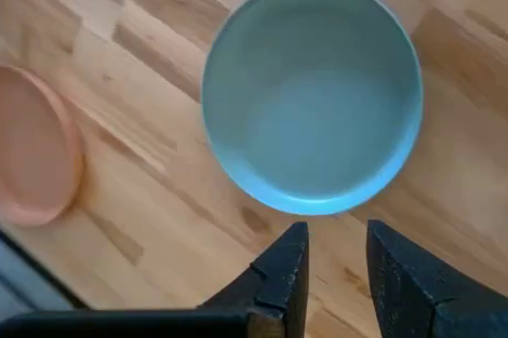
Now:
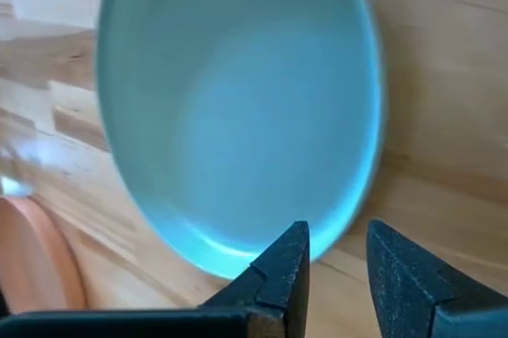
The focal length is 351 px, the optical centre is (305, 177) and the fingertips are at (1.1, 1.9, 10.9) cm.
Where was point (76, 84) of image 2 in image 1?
[162, 20]
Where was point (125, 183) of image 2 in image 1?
[204, 123]
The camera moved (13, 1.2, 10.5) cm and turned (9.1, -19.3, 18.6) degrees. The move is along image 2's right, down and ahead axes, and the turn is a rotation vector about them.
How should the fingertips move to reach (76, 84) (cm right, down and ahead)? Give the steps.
Match in image 1: (162, 20)
Lens distortion: small
Corrected for the turn = (162, 20) rotated by (-9.1, 19.3, -18.6) degrees = (261, 121)
Parallax in x = 261 - 76 = 185 px
Pixels from centre = 261 - 305 = -44 px
Depth = (focal length × move right - pixels from centre × move ahead) / parallax = (351 × 13 - (-44) × 10.5) / 185 = (4563 - (-462)) / 185 = 5025 / 185 = 27.2 cm
Right of the camera ≈ -18.0 cm
Down from the camera ≈ -7.2 cm
From the fingertips = (right, down, depth) - fingertips = (-18.0, -7.2, 27.2) - (1.1, 1.9, 10.9) = (-19.1, -9.1, 16.3) cm
Between the fingers? no
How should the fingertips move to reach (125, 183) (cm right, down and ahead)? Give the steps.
Match in image 1: (204, 123)
Lens distortion: small
Corrected for the turn = (204, 123) rotated by (-9.1, 19.3, -18.6) degrees = (321, 194)
Parallax in x = 321 - 125 = 196 px
Pixels from centre = 321 - 305 = 16 px
Depth = (focal length × move right - pixels from centre × move ahead) / parallax = (351 × 13 - 16 × 10.5) / 196 = (4563 - 168) / 196 = 4395 / 196 = 22.4 cm
Right of the camera = (x - centre x) × depth / focal length = (125 - 305) × 22.4 / 351 = -11.5 cm
Down from the camera = (y - centre y) × depth / focal length = (183 - 177) × 22.4 / 351 = 0.4 cm
From the fingertips = (right, down, depth) - fingertips = (-11.5, 0.4, 22.4) - (1.1, 1.9, 10.9) = (-12.6, -1.5, 11.5) cm
Between the fingers? no
